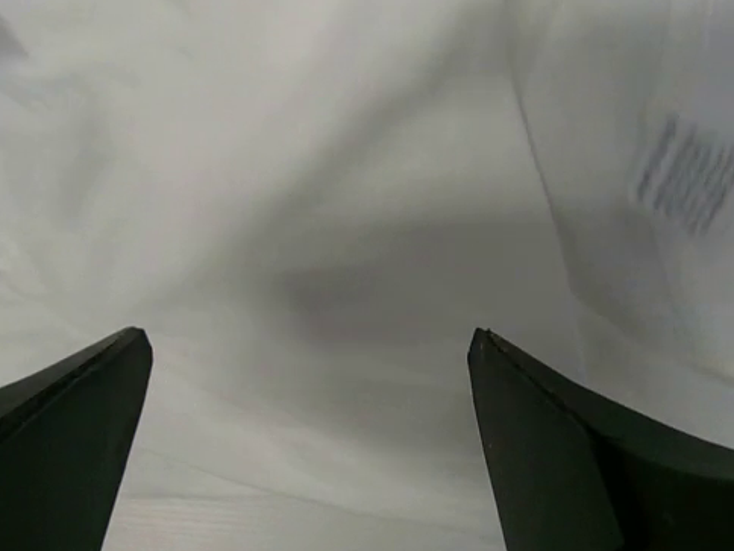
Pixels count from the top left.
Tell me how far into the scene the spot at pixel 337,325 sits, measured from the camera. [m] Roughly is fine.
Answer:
0.21 m
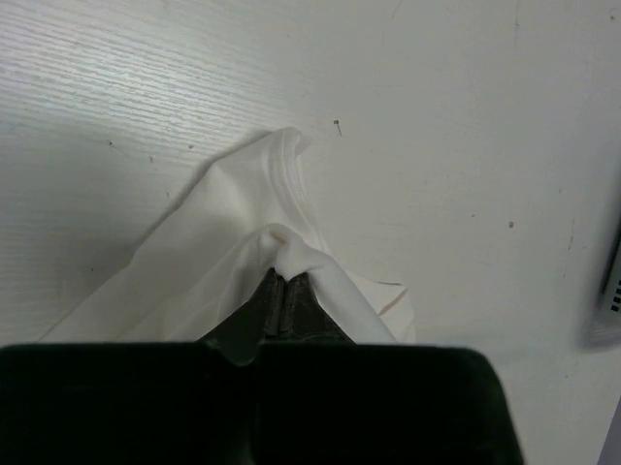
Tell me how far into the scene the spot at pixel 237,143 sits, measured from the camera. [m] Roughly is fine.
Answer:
0.21 m
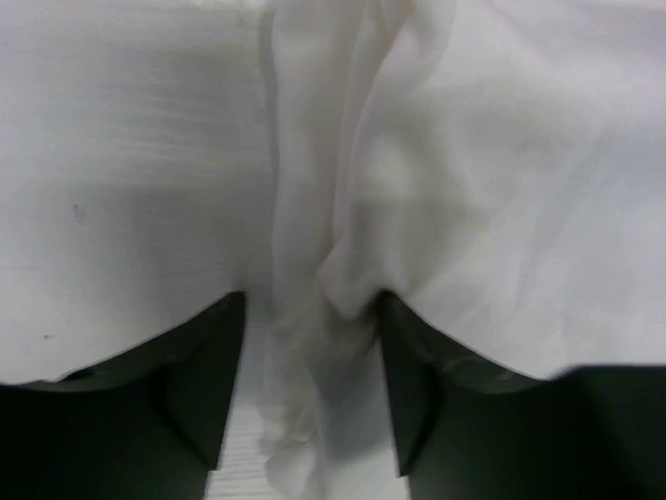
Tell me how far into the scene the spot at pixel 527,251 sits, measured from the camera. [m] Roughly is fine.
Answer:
0.15 m
